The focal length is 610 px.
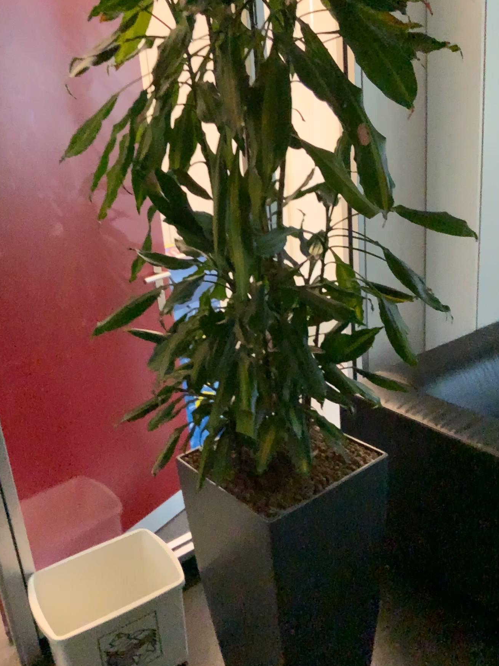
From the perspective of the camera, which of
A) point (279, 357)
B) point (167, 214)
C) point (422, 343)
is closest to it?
point (279, 357)

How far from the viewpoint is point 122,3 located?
1105mm

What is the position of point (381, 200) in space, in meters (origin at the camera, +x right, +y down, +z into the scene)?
(0.21, -0.21, 0.98)

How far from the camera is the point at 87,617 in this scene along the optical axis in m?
1.96

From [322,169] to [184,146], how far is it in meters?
0.31

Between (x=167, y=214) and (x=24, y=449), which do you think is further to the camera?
(x=24, y=449)

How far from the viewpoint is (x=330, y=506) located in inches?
56.2

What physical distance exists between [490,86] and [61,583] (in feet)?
7.74

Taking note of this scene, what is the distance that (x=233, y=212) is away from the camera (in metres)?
1.06

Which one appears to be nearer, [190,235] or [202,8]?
[202,8]

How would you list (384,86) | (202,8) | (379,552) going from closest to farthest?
(384,86)
(202,8)
(379,552)

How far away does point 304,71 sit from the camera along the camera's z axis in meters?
1.01

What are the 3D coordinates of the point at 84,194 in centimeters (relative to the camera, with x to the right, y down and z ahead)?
(-55, -46, 206)

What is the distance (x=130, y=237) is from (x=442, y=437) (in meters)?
1.29

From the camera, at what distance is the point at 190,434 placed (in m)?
1.46

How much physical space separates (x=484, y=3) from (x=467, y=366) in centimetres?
137

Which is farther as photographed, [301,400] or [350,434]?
[350,434]

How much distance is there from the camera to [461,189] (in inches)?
96.9

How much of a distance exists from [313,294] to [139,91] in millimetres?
539

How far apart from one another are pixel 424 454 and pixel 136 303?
1159mm

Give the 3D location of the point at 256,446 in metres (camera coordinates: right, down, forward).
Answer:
(0.02, 0.25, 1.36)

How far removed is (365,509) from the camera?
1529mm

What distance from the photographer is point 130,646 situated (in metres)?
1.77
